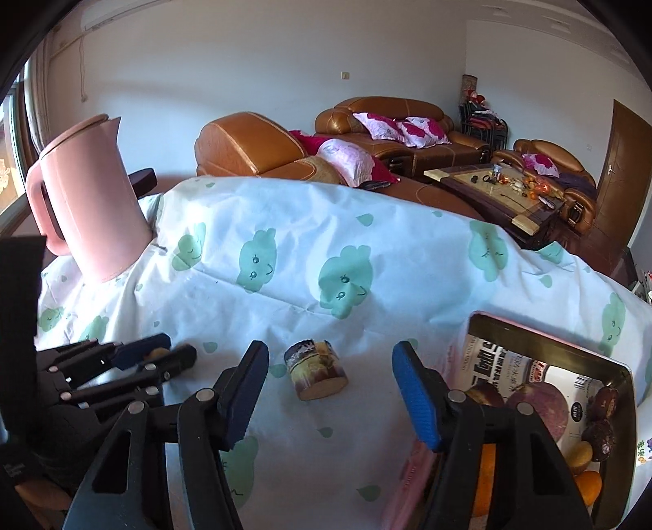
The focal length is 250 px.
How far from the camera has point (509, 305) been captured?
0.512 ft

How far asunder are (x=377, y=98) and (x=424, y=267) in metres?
2.830

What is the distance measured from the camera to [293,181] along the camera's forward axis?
249 millimetres

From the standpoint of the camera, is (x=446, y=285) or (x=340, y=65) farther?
(x=340, y=65)

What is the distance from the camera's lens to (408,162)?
187.1 centimetres

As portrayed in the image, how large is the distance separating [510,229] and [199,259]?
4.499 ft

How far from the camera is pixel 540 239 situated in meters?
1.017

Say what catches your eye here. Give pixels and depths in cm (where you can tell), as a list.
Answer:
- tray (530,330): 12.9 cm
- purple round fruit (540,406)

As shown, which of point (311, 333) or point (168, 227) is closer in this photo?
point (311, 333)

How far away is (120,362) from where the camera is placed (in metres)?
0.126

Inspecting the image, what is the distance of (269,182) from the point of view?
25.4 cm

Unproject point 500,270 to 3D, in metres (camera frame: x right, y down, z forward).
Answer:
(0.136, -0.008, 0.165)

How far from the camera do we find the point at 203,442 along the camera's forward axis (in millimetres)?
51

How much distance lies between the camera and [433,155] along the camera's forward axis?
6.437ft

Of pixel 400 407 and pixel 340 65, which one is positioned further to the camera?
pixel 340 65

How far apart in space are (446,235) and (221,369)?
0.205 metres

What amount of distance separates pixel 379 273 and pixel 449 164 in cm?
256.2

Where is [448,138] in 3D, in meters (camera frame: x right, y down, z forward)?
(1.506, -1.803, 2.535)
